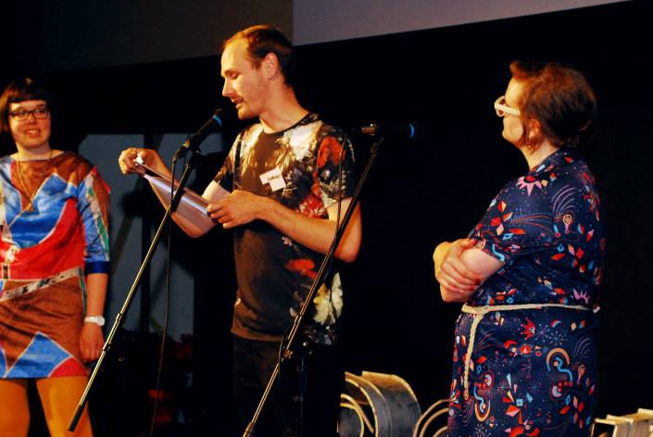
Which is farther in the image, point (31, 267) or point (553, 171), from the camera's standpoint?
point (31, 267)

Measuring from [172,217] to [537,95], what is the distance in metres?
1.08

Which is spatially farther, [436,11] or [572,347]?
[436,11]

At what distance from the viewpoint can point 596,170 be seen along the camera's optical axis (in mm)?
3671

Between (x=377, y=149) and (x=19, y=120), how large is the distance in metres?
1.33

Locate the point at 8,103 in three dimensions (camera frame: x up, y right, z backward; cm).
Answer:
(36, -100, -329)

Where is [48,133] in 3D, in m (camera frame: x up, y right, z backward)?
(0.27, -0.89, -3.35)

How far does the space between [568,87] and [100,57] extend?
2.68 meters

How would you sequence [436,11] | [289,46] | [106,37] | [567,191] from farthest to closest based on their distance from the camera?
[106,37]
[436,11]
[289,46]
[567,191]

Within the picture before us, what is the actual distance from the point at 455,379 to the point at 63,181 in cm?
147

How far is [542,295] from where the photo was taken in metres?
2.34

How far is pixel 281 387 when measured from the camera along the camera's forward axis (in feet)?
8.83

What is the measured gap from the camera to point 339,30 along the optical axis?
3.71 meters

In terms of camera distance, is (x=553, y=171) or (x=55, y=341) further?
(x=55, y=341)

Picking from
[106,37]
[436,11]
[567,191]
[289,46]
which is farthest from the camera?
[106,37]

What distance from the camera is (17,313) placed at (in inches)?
127

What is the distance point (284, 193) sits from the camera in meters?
2.76

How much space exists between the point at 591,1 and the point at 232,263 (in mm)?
2126

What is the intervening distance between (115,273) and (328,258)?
9.45 ft

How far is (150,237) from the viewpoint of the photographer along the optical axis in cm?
521

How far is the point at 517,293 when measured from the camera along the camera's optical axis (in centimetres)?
236

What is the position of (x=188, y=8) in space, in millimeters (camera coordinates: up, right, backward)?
(848, -558, -4241)

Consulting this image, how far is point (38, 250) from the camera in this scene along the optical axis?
10.6ft
